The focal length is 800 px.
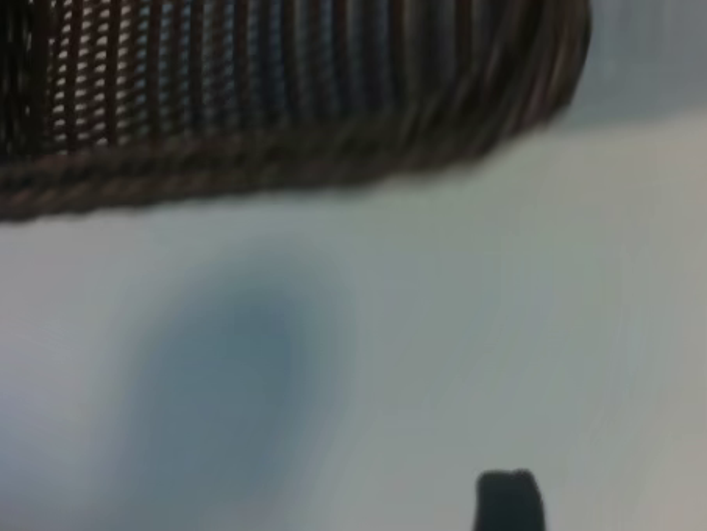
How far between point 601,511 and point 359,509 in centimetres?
10.3

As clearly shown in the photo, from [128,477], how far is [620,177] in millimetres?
279

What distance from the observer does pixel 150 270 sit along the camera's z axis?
452 millimetres

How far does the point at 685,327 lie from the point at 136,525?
27.3 centimetres

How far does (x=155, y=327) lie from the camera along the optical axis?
1.432 feet

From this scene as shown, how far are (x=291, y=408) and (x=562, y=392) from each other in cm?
13.0

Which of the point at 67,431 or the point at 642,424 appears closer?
the point at 642,424

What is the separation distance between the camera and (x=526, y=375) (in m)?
0.33

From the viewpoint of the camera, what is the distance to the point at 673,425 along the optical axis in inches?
11.78

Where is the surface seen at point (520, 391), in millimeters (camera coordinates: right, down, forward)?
(70, 52, 331)

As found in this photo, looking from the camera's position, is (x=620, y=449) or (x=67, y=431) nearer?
(x=620, y=449)

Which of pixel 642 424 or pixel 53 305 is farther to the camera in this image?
pixel 53 305

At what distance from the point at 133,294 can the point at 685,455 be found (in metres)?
0.30

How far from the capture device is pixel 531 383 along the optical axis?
330 mm

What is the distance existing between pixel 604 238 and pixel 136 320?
0.25 metres

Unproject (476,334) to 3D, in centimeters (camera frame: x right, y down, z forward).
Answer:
(5.4, 3.0, 34.8)

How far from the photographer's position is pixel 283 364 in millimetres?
391

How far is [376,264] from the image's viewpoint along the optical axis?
1.255 feet

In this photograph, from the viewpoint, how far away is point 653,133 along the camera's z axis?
334 mm

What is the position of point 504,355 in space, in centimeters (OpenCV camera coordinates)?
(6.5, 3.8, 33.9)

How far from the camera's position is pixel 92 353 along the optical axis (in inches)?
17.78
